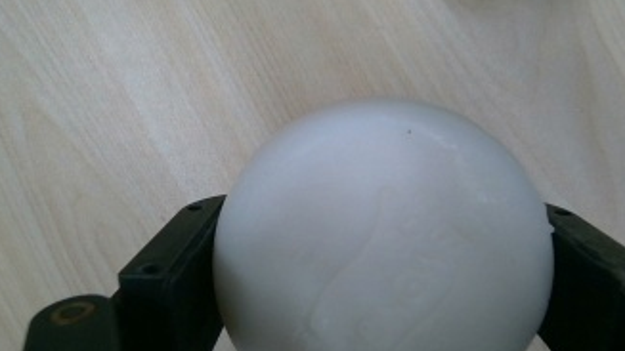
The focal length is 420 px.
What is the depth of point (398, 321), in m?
0.07
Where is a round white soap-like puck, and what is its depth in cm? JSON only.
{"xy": [383, 266], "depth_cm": 6.8}
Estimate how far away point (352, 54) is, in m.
0.15
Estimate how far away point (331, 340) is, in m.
0.07
